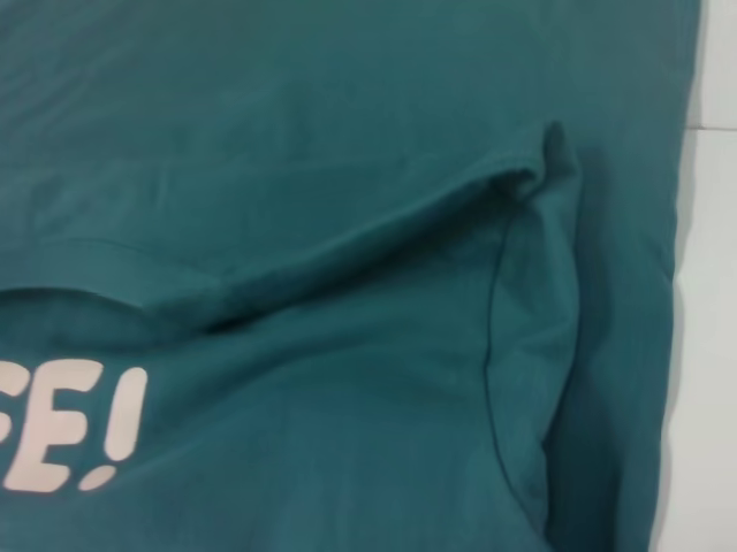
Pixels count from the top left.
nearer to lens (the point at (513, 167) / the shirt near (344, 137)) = point at (513, 167)
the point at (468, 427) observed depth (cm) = 24.3
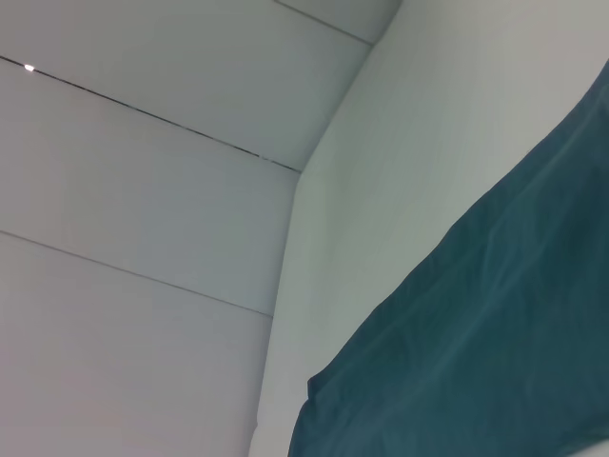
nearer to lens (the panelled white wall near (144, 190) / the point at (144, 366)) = point at (144, 366)
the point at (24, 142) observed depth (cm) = 115.0
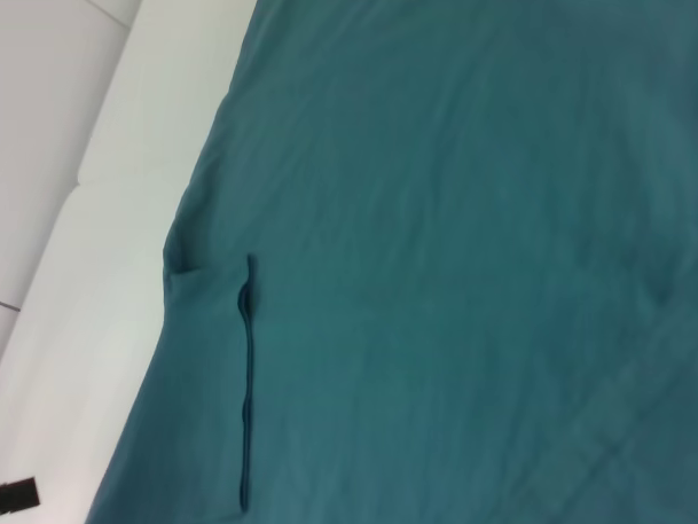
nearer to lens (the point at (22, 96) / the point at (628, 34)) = point at (628, 34)
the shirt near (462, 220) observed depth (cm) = 38.4
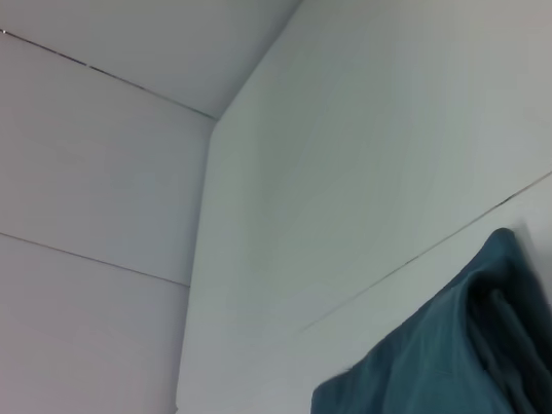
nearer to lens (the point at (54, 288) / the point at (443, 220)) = point at (443, 220)
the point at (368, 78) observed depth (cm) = 73.3
